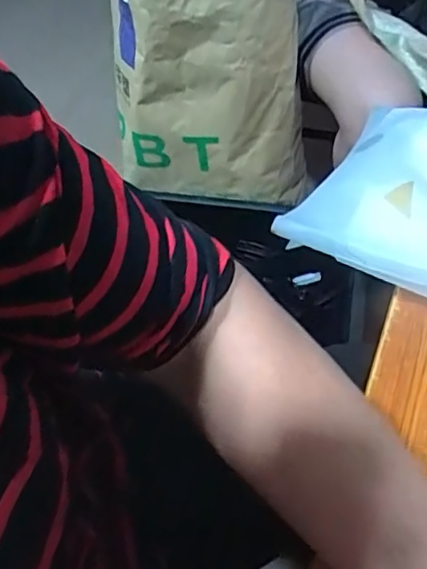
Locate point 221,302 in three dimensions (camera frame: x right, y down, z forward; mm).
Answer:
(4, 9, 304)

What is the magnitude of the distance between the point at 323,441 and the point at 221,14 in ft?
1.84

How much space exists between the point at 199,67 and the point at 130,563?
0.56m

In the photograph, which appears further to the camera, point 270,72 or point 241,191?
point 241,191

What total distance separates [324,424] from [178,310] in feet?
0.29

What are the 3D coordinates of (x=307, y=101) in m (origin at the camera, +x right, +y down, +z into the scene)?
(0.167, -0.326, 1.029)

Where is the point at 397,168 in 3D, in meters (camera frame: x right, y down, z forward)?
(0.142, -0.089, 0.449)

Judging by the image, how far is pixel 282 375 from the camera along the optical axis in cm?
29.5

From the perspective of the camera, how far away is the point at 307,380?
0.29 metres

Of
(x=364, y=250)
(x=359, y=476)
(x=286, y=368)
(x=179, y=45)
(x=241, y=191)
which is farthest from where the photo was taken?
(x=241, y=191)

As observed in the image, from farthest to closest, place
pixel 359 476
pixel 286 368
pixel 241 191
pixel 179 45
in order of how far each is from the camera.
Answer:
pixel 241 191 > pixel 179 45 > pixel 286 368 > pixel 359 476

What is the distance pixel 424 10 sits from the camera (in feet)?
2.48

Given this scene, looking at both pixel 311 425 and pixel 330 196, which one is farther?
pixel 330 196

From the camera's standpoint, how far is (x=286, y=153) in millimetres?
839

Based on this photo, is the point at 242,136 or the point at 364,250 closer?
the point at 364,250

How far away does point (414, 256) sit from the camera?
39.9cm

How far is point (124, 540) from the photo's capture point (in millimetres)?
399

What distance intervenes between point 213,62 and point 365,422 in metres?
0.56

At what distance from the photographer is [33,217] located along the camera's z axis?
22.8cm

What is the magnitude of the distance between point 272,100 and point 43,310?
60.6 centimetres

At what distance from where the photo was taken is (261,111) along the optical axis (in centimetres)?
78.4

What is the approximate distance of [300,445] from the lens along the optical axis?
0.930 feet

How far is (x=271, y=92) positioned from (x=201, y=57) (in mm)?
107
